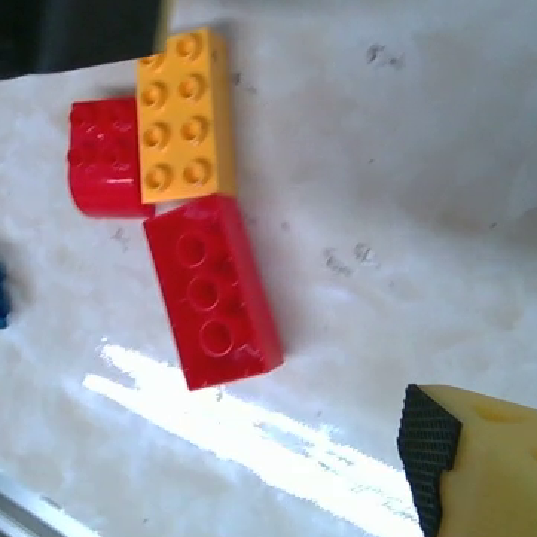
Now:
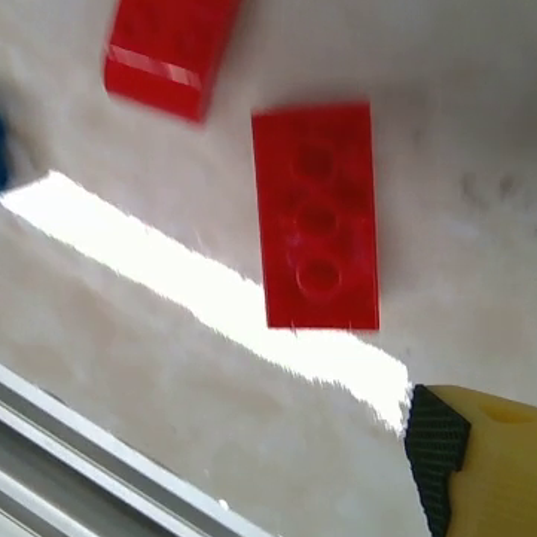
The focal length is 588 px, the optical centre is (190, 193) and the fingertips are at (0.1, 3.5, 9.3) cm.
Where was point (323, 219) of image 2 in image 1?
[208, 290]
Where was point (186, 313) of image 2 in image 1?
[142, 405]
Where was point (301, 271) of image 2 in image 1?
[203, 336]
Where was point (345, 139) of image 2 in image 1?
[210, 224]
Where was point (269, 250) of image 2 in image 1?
[176, 323]
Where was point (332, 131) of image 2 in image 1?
[200, 221]
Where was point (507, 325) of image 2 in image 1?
[393, 373]
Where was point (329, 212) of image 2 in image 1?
[211, 284]
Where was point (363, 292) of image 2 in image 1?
[251, 345]
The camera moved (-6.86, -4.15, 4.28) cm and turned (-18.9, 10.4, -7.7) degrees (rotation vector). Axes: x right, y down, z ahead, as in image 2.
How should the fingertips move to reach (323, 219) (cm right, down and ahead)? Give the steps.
Match in image 1: (208, 290)
Lens distortion: small
Without the rotation = (208, 290) rotated by (18.9, -10.4, 7.7) degrees = (100, 88)
Parallax in x = 100 − 323 = -223 px
Pixels from centre = 100 − 190 = -90 px
Depth = (focal length × move right − pixels from centre × move ahead) / parallax = (588 × (-6.86) − (-90) × 4.28) / (-223) = (-4033.68 − (-385.2)) / (-223) = -3648.48 / (-223) = 16.4 cm
Right of the camera = (x − centre x) × depth / focal length = (323 − 190) × 16.4 / 588 = 3.7 cm
Down from the camera = (y − centre y) × depth / focal length = (219 − 193) × 16.4 / 588 = 0.7 cm
From the fingertips = (right, down, depth) − fingertips = (3.7, 0.7, 16.4) − (0.1, 3.5, 9.3) = (3.6, -2.8, 7.1) cm
If I closed now, would that point be between the fingertips? no
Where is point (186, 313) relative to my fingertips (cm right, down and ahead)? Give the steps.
Match in image 1: (142, 405)
Lens distortion: small
Without the rotation = (142, 405) rotated by (18.9, -10.4, 7.7) degrees = (22, 191)
Parallax in x = 22 − 186 = -164 px
Pixels from centre = 22 − 190 = -168 px
Depth = (focal length × move right − pixels from centre × move ahead) / parallax = (588 × (-6.86) − (-168) × 4.28) / (-164) = (-4033.68 − (-719.04)) / (-164) = -3314.64 / (-164) = 20.2 cm
Right of the camera = (x − centre x) × depth / focal length = (186 − 190) × 20.2 / 588 = -0.1 cm
Down from the camera = (y − centre y) × depth / focal length = (313 − 193) × 20.2 / 588 = 4.1 cm
From the fingertips = (right, down, depth) − fingertips = (-0.1, 4.1, 20.2) − (0.1, 3.5, 9.3) = (-0.2, 0.6, 10.9) cm
If I closed now, would that point be between the fingertips? no
